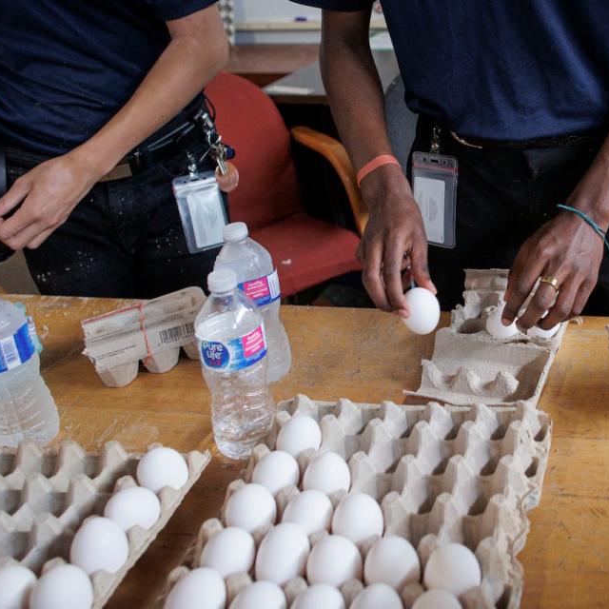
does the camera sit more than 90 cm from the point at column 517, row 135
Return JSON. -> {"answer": true}
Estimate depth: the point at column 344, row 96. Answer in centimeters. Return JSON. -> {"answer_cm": 146.9}
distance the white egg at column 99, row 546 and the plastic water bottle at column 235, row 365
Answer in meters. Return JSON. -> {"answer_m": 0.215}
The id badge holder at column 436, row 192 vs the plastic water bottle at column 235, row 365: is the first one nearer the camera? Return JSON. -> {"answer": false}
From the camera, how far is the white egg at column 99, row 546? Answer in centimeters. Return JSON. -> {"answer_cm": 105.7}
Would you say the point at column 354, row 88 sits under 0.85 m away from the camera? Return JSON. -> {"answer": false}
